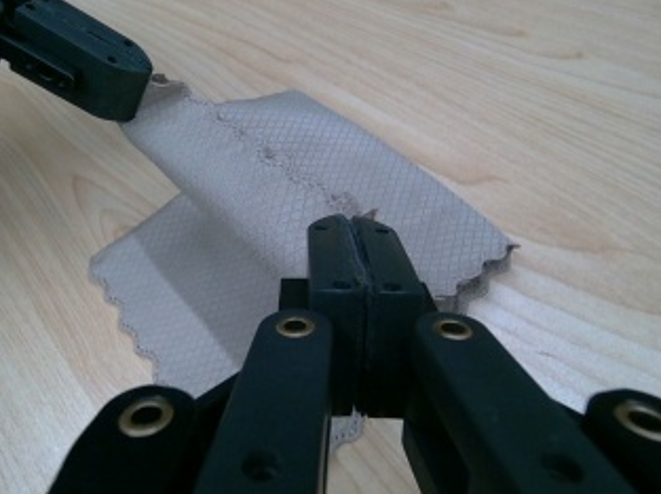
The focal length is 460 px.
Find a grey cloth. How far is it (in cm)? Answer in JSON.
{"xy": [275, 165], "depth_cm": 14.1}
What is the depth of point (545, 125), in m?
0.208
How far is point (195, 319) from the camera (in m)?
0.175
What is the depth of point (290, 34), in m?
0.275
